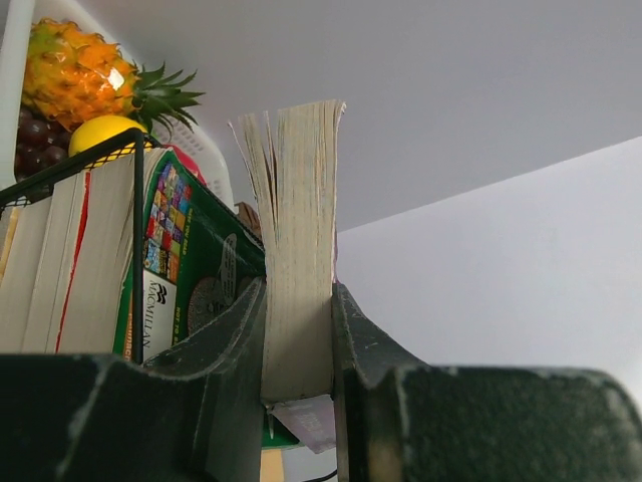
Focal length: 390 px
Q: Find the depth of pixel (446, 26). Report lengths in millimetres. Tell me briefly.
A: Depth: 485 mm.
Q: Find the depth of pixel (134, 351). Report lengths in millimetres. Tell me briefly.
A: Depth: 132 mm.
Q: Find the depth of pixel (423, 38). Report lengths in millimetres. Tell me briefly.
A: Depth: 495 mm.
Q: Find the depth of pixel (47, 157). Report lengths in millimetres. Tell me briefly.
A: Depth: 338 mm.
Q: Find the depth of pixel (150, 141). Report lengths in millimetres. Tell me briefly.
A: Depth: 183 mm.
